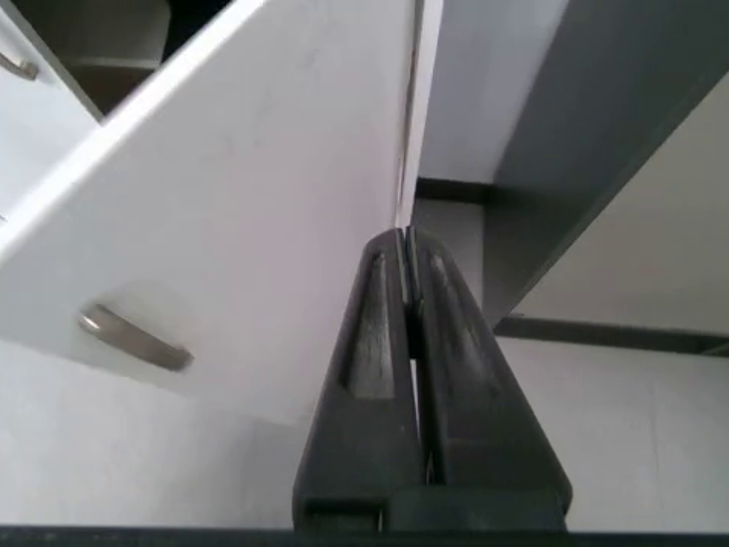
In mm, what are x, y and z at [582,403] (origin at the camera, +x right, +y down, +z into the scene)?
(430, 256, 982)

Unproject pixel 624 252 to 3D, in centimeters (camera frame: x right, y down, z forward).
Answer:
(30.2, -2.4, 57.6)

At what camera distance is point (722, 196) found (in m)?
0.454

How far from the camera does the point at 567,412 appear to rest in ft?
3.212

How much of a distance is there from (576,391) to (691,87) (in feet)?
2.529

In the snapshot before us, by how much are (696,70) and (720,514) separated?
94.1 cm

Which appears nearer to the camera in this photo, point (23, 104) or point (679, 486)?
point (23, 104)

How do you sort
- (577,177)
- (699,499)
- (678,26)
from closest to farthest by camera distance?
(678,26)
(577,177)
(699,499)

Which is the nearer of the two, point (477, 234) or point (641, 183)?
point (641, 183)

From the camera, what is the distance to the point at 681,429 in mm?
963

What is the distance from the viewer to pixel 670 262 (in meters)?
0.588

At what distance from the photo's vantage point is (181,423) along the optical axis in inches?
39.43

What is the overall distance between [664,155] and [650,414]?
75.1 centimetres

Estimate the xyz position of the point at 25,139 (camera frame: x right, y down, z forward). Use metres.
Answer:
(-0.334, -0.132, 0.490)

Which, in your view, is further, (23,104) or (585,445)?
(585,445)

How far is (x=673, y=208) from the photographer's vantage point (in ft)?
1.571

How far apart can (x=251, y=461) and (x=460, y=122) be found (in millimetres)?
750

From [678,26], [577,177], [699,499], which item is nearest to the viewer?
[678,26]

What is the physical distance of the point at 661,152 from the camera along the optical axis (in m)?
0.401

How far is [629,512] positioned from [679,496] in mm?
103

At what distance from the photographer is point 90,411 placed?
3.328 ft

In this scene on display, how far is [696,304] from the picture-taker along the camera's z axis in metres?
0.716

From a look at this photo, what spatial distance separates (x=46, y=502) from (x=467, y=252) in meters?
0.976
